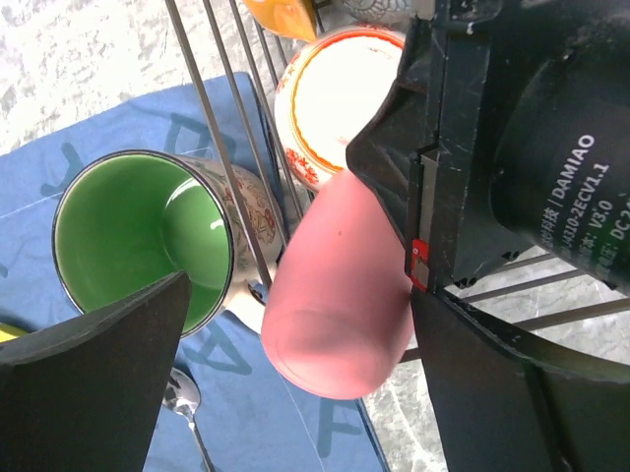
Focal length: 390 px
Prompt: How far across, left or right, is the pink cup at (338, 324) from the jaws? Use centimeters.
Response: Right: 1.5 cm.

